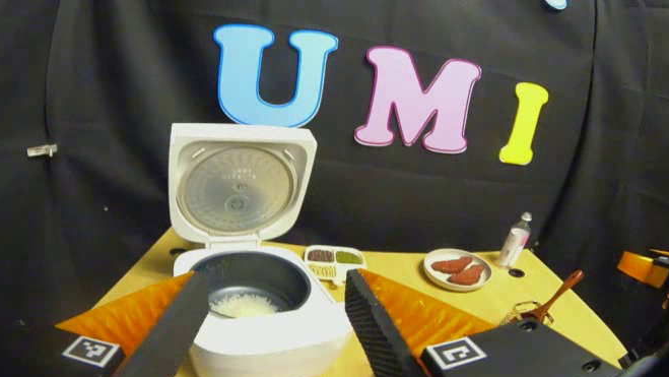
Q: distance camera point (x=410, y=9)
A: 74.4 cm.
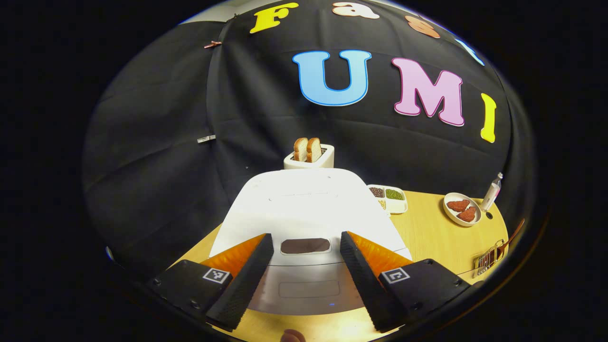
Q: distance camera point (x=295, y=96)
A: 56.0 cm.
